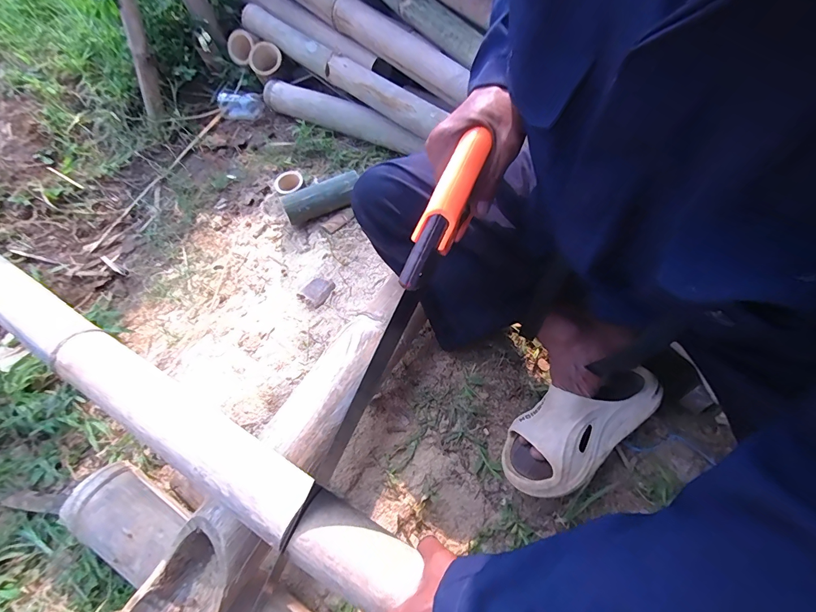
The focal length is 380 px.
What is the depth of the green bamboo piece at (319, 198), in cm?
79.0
